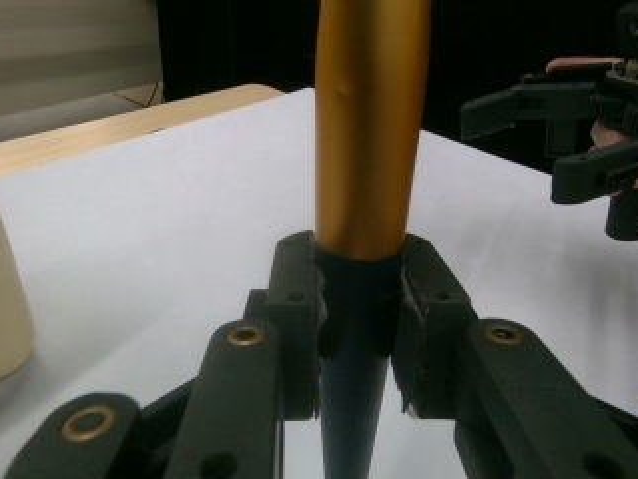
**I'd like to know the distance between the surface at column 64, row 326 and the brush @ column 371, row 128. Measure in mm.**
231

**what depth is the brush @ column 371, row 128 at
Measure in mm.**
69

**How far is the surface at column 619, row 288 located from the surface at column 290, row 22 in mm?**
1150

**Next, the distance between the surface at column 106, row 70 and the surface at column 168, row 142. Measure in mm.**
1398

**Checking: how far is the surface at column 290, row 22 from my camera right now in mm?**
1237

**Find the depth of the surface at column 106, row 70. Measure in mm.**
1566

